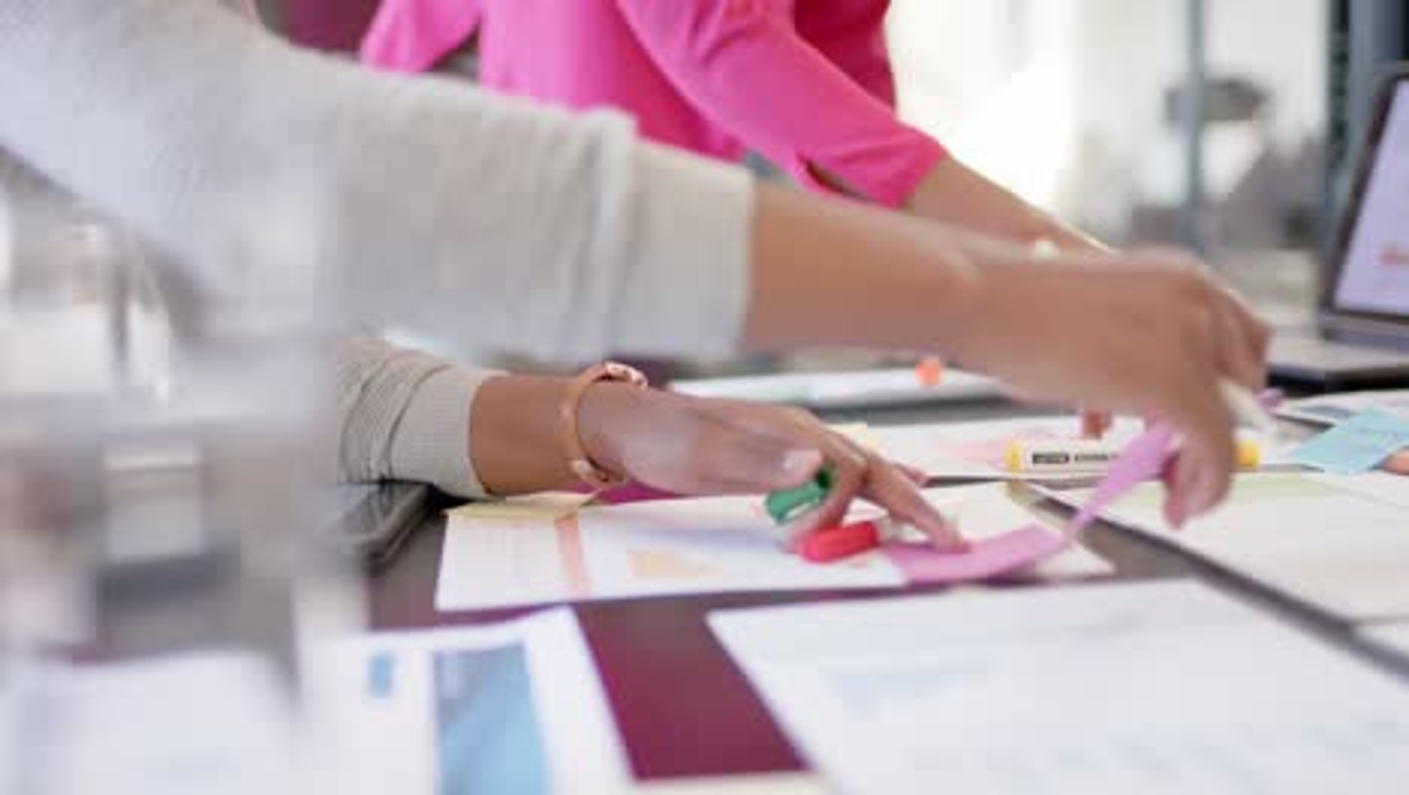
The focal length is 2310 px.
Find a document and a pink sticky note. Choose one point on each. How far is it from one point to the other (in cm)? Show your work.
Document: at (684, 552), depth ≈ 99.1 cm
Pink sticky note: at (1037, 537), depth ≈ 96.4 cm
Difference across the image ≈ 14.7 cm
Depth difference = 99.1 - 96.4 = 2.7 cm
Distance = sqrt(difference across the image^2 + depth difference^2) = sqrt(14.7^2 + 2.7^2) = 14.9 cm
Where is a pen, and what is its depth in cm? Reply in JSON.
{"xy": [1088, 456], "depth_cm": 113.3}
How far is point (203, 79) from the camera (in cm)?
80.0
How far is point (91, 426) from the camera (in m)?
0.704
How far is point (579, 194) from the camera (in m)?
0.762
